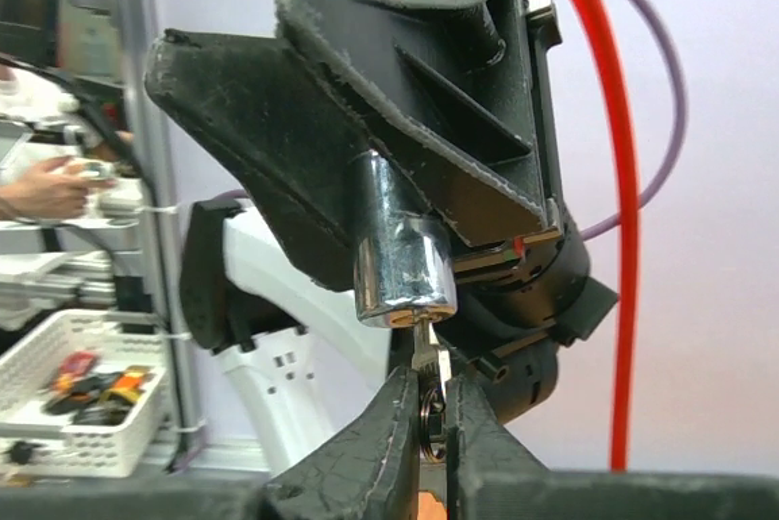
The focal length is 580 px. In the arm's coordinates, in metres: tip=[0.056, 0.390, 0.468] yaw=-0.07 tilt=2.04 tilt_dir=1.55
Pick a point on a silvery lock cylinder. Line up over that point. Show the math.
Silvery lock cylinder: pixel (404, 270)
Where the gripper would land: (436, 381)
Offset right in the image ≈ -0.009 m
Offset up in the image ≈ -0.014 m (measured parallel to the ground, though from here the point appears above the landing spot)
Image right, in the arm's axes = (cos(yaw), sin(yaw)) = (cos(-0.07), sin(-0.07)) = (0.998, -0.070)
Image up, in the arm's axes = (-sin(yaw), cos(yaw)) = (0.070, 0.998)
Move = offset right · image right + offset up · image up = -0.009 · (0.998, -0.070) + (-0.014) · (0.070, 0.998) = (-0.010, -0.013) m
Goal = tip + move = (0.056, 0.390) + (-0.010, -0.013) = (0.046, 0.377) m
Length of the move = √((-0.010)² + (-0.013)²) = 0.016 m
Already lined up (within 0.02 m)? 0.016 < 0.02, so yes
